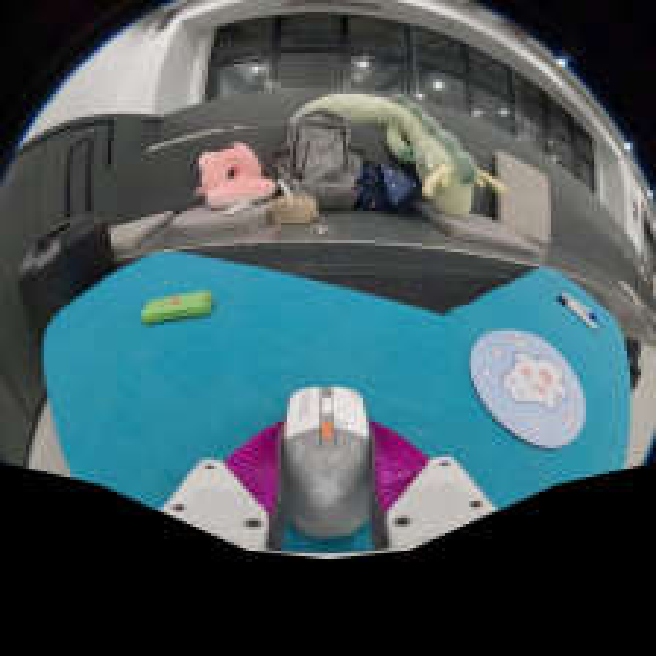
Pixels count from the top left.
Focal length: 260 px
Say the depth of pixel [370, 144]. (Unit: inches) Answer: Close to 35.5in.
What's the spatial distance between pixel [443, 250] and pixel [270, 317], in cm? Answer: Estimated: 53.3cm.
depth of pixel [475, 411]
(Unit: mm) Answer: It's 210mm away.
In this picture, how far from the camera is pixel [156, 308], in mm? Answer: I'd estimate 306mm.
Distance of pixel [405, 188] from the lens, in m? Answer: Approximately 0.859m.
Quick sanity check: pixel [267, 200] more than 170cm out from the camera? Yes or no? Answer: no
